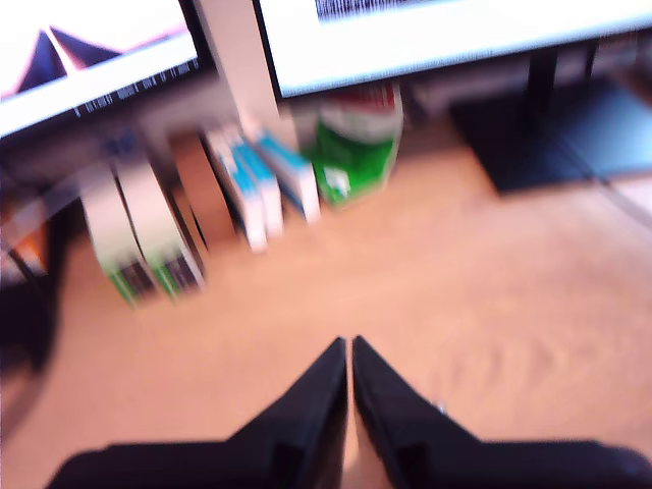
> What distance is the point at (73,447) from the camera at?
302 millimeters
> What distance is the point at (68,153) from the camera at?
459 millimeters
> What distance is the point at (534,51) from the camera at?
374 millimeters
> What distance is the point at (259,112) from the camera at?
502 millimeters
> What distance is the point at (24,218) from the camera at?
428 millimeters
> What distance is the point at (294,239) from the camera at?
423 millimeters
